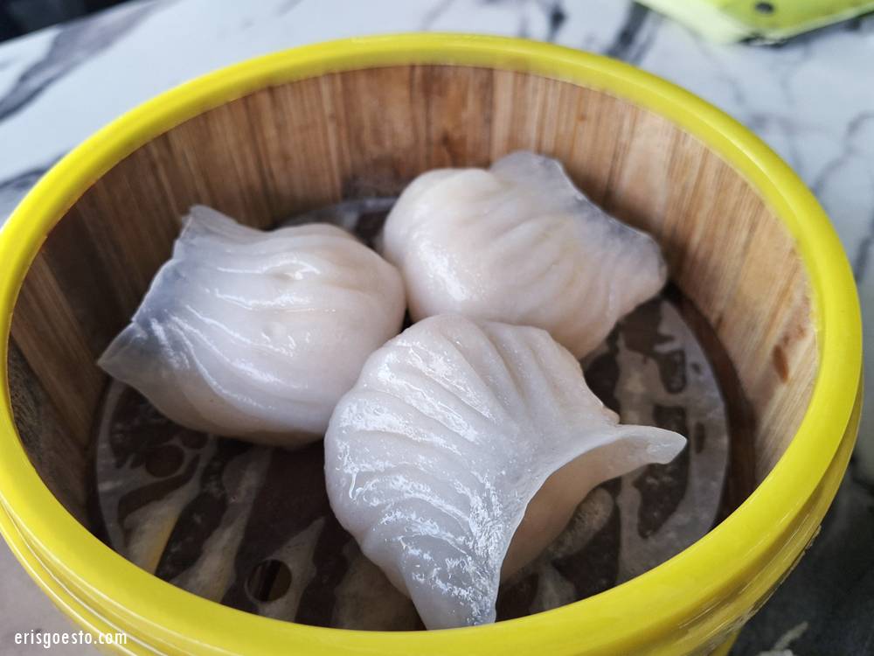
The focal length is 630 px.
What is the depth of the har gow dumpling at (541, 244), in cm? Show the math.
Opposite edges: (386, 218), (665, 283)
Real span ≈ 7.0 cm
Span in pixels = √((665 − 386)² + (283 − 218)²) = 286 px
Distance = focal length × real span ÷ span in pixels = 630 × 7.0 ÷ 286 = 15.4 cm
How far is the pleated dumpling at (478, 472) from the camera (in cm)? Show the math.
Opposite edges: (362, 552), (576, 359)
Real span ≈ 5.5 cm
Span in pixels = √((576 − 362)² + (552 − 359)²) = 288 px
Distance = focal length × real span ÷ span in pixels = 630 × 5.5 ÷ 288 = 12.0 cm
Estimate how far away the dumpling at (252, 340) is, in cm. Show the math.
Opposite edges: (329, 224), (203, 432)
Real span ≈ 5.5 cm
Span in pixels = √((329 − 203)² + (432 − 224)²) = 243 px
Distance = focal length × real span ÷ span in pixels = 630 × 5.5 ÷ 243 = 14.3 cm
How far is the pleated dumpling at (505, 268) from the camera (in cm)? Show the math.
Opposite edges: (385, 220), (665, 284)
Real span ≈ 7.0 cm
Span in pixels = √((665 − 385)² + (284 − 220)²) = 287 px
Distance = focal length × real span ÷ span in pixels = 630 × 7.0 ÷ 287 = 15.4 cm
